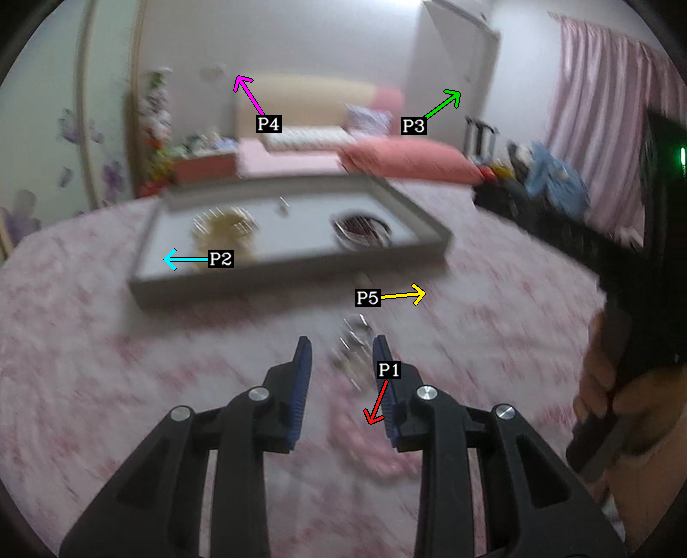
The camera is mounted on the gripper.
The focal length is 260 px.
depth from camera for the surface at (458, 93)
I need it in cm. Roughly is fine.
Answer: 218
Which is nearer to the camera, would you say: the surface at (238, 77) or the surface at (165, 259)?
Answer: surface at (165, 259)
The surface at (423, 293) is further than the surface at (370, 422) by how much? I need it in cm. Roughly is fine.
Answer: 10
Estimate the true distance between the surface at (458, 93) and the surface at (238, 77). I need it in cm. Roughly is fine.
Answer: 227
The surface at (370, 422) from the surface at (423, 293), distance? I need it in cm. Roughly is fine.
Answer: 14
